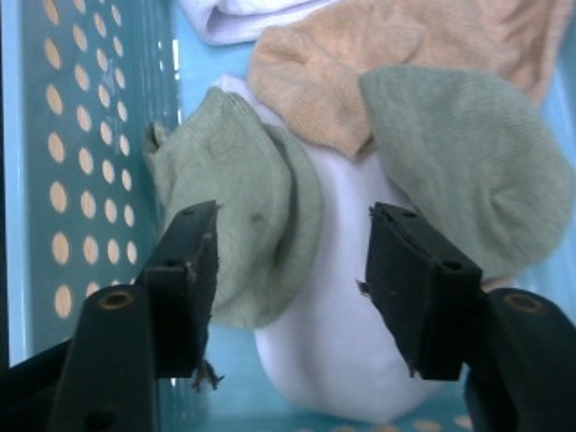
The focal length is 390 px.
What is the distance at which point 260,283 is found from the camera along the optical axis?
0.14 m

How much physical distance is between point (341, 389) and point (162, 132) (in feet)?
0.42

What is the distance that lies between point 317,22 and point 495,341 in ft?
0.51

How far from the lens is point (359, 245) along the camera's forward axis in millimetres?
152

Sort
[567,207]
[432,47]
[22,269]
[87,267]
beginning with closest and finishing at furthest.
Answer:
[22,269]
[87,267]
[567,207]
[432,47]

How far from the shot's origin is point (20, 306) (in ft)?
0.30

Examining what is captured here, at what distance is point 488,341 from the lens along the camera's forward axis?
0.07 meters

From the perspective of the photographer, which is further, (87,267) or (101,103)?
(101,103)

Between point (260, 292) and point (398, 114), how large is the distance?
77 millimetres

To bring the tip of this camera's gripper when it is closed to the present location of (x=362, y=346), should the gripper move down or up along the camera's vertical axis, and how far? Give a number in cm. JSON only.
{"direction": "down", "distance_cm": 4.2}

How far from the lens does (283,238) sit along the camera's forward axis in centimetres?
13.5

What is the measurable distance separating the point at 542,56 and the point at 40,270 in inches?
7.74

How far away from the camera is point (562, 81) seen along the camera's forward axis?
178 mm

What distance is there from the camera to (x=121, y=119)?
0.16 meters

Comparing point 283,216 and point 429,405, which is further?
point 429,405

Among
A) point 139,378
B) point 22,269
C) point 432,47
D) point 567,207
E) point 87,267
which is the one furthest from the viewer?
point 432,47

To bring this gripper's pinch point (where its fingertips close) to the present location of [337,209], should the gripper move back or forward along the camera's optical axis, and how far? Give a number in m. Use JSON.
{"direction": "forward", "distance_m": 0.040}

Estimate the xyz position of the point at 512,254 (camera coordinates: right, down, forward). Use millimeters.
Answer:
(79, 14, 145)

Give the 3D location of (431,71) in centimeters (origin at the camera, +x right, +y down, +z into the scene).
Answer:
(4.9, -5.0, 13.9)

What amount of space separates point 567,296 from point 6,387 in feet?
0.64

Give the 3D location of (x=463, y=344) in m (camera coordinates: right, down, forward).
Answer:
(0.033, 0.024, 0.076)

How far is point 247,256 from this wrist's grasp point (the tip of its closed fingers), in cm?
2.4

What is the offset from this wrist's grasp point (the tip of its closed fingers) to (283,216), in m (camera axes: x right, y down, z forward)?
(-0.001, -0.006, 0.014)

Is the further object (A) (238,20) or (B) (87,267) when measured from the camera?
(A) (238,20)

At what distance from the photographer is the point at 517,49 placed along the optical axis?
17.3 centimetres

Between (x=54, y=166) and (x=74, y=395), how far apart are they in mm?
83

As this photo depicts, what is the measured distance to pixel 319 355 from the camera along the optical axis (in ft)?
0.48
